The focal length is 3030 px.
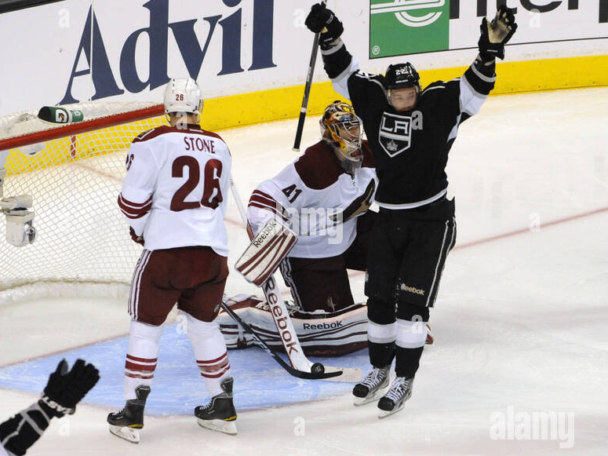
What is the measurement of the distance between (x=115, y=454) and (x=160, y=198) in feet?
2.88

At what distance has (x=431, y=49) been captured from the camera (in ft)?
66.8

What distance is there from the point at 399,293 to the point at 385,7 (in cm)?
920

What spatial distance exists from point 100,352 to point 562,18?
29.7ft

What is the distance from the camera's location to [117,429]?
10477 millimetres

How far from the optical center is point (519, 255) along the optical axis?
15.0m

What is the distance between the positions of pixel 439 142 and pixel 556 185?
21.7 feet

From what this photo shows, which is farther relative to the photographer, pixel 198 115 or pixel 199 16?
pixel 199 16

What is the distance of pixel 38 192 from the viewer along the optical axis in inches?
515

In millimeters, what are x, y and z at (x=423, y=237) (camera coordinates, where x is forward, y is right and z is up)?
(10868, 428, -34)

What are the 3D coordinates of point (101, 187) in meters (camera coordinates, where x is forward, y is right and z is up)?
(13.79, -0.92, 0.19)

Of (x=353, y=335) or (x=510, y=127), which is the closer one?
(x=353, y=335)

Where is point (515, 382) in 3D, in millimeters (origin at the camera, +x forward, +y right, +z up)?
(11714, 817, -598)

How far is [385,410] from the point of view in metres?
11.0

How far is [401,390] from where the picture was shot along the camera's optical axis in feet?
36.3

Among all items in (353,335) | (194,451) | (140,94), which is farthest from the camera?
(140,94)

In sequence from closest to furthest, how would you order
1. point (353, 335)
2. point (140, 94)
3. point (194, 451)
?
point (194, 451) < point (353, 335) < point (140, 94)

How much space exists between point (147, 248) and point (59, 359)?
6.39ft

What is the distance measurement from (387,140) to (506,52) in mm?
10142

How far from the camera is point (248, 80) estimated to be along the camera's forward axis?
19386 millimetres

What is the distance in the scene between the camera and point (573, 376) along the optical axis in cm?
1186

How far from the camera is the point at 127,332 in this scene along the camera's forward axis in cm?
1300
